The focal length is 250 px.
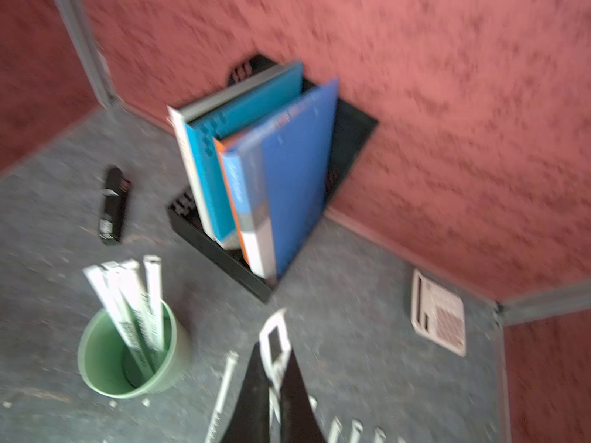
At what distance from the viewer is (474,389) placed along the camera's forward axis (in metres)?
0.535

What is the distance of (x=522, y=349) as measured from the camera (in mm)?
616

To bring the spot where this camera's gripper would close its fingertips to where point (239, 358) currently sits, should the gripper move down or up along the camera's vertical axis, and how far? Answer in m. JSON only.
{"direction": "down", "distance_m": 0.180}

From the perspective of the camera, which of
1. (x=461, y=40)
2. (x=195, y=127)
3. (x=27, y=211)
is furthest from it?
(x=27, y=211)

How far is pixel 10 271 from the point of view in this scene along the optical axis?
0.408m

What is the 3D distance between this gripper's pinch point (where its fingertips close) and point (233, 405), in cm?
40.5

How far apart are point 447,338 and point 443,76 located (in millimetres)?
470

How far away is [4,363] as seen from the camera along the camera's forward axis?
353 millimetres

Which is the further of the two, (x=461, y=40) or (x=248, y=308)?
(x=248, y=308)

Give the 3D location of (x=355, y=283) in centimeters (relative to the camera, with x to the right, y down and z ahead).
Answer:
(13.3, 13.0, 58.0)

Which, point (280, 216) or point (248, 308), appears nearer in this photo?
point (280, 216)

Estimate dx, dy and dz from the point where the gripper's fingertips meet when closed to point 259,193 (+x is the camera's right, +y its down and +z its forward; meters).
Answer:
(-0.042, -0.084, 0.230)

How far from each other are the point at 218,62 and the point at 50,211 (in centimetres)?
45.1

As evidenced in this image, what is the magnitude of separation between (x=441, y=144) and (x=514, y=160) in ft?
0.340

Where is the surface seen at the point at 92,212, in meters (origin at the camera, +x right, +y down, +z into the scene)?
(-0.434, -0.018, 0.494)

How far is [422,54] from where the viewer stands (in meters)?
0.360

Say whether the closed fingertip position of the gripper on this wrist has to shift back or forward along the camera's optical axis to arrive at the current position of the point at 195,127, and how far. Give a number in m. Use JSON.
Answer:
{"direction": "forward", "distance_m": 0.178}

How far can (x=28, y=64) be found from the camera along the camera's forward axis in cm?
48.2

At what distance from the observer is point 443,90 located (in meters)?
0.383

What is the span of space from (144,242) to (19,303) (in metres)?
0.213

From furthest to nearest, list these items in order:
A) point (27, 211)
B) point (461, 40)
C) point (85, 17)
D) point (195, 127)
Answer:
point (85, 17) > point (27, 211) > point (461, 40) > point (195, 127)

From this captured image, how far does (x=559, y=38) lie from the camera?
0.306 meters

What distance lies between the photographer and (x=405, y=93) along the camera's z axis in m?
0.403

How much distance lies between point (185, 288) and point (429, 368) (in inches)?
20.18

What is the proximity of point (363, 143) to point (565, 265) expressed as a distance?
0.455m

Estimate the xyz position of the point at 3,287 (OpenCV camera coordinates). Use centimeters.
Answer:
(-51.2, 10.9, 39.5)

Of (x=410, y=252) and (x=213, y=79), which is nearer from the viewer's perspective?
(x=213, y=79)
